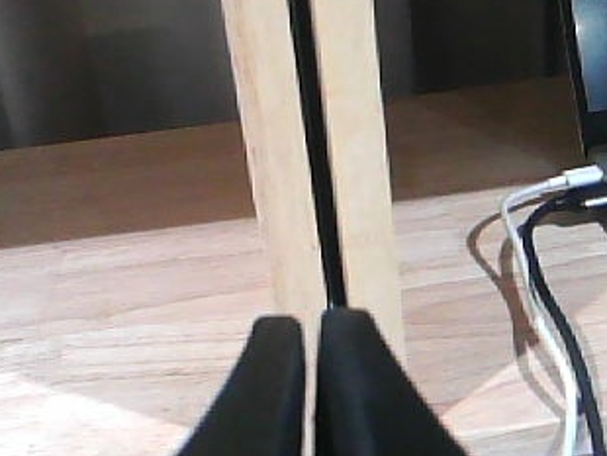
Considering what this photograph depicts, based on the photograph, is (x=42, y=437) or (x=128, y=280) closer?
(x=42, y=437)

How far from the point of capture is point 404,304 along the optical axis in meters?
0.419

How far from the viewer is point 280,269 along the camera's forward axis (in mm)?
306

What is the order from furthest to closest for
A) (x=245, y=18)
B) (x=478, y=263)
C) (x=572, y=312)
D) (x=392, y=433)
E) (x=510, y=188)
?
(x=510, y=188)
(x=478, y=263)
(x=572, y=312)
(x=245, y=18)
(x=392, y=433)

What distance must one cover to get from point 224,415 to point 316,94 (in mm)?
204

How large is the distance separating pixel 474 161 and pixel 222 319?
0.179 metres

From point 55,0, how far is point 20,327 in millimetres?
295

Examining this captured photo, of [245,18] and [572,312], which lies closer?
[245,18]

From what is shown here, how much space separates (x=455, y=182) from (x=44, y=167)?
0.249 metres

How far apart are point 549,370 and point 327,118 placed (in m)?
0.146

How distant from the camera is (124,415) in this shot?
377mm

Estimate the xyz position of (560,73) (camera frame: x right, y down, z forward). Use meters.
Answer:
(0.180, -0.108, 0.673)

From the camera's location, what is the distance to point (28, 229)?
20.30 inches

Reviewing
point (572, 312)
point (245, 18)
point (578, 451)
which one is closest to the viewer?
point (245, 18)

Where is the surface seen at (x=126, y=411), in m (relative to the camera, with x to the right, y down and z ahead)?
(-0.067, 0.070, 0.379)

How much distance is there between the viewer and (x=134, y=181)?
21.74 inches

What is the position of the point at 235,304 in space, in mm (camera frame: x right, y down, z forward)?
(-30, 33, 431)

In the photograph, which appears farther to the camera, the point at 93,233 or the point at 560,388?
the point at 93,233

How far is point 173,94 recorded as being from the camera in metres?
0.684

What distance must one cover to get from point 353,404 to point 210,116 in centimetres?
60.5

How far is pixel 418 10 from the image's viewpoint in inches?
25.63

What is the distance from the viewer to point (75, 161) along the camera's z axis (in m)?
0.590

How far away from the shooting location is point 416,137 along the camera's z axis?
1.827 ft
